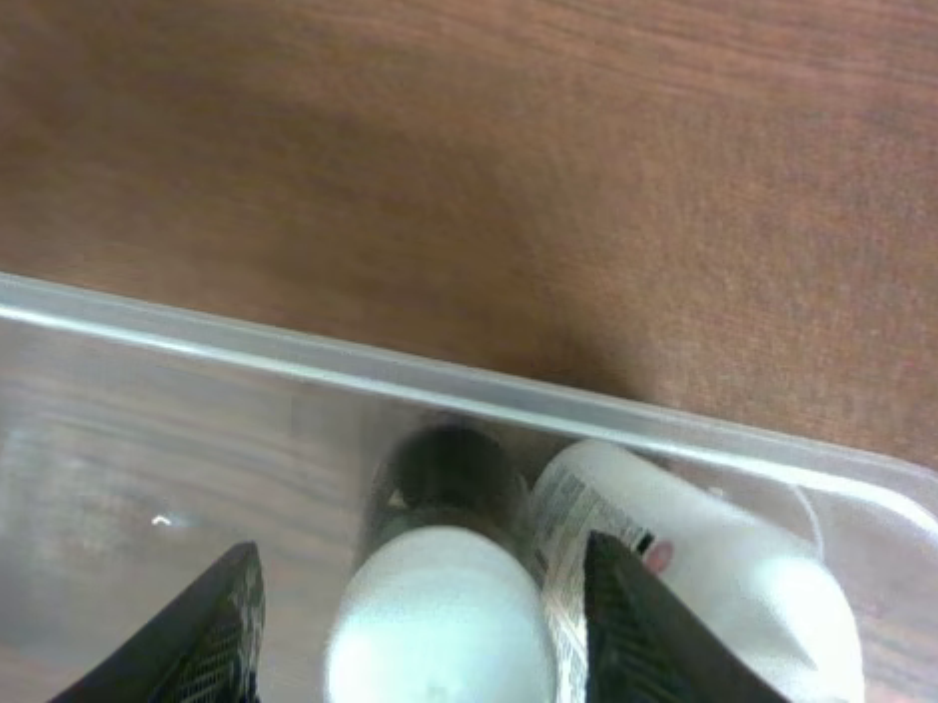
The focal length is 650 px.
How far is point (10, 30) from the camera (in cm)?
20.6
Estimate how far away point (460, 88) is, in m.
0.20
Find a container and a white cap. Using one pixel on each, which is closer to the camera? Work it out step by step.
Container: at (36, 436), depth ~ 20.7 cm
White cap: at (440, 634), depth ~ 8.1 cm
Compare the depths: 8.1 < 20.7
Answer: white cap
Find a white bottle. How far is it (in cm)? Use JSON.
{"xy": [733, 564], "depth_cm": 9.7}
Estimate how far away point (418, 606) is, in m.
0.08
